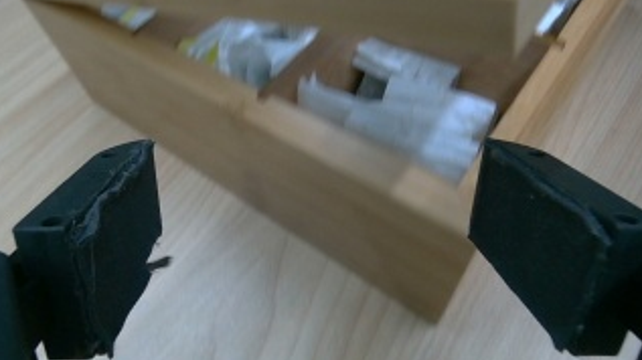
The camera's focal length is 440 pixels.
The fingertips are 8.5 centimeters off the table.
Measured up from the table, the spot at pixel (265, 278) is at 0.0 centimeters.
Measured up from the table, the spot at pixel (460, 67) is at 5.4 centimeters.
